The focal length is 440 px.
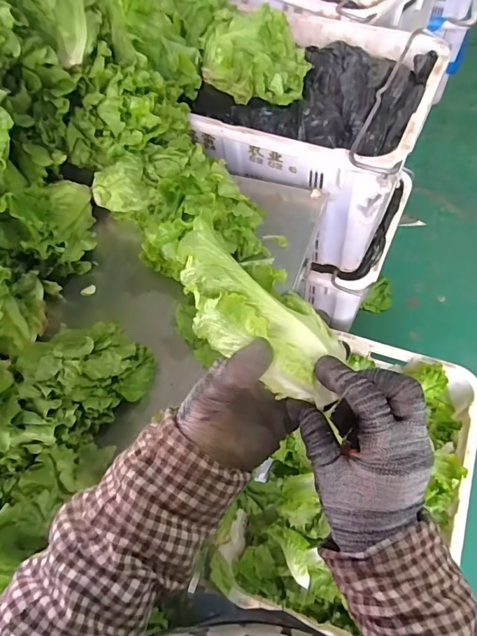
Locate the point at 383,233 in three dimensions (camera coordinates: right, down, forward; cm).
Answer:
(38.1, -22.1, 114.5)

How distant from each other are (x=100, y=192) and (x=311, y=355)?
646mm

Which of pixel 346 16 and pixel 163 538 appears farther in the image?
pixel 346 16

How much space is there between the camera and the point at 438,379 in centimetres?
107.9

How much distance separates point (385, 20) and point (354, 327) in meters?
1.077

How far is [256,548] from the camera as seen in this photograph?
1006 mm

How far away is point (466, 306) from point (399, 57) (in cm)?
86.3

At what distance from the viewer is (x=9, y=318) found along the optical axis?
64.4 centimetres

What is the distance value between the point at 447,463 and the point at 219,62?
1.008 m

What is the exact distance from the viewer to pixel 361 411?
0.875ft

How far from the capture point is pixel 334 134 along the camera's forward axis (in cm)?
88.1

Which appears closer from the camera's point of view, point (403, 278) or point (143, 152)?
point (143, 152)

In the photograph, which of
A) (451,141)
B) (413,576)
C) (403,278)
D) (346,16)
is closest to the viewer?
(413,576)

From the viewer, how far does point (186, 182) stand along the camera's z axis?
69.6 cm

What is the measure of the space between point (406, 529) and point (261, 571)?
0.818 m

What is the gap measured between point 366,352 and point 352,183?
1.576 ft

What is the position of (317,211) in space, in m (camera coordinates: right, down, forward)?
(0.148, -0.196, 0.818)

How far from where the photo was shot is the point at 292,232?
2.630ft

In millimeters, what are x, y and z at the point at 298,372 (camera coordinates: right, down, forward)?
(42, 38, 302)

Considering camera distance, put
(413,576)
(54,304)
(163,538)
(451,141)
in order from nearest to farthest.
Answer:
(413,576), (163,538), (54,304), (451,141)

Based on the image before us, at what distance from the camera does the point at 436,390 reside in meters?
1.103

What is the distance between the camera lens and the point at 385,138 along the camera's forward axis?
0.868m

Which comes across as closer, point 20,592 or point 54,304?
point 20,592
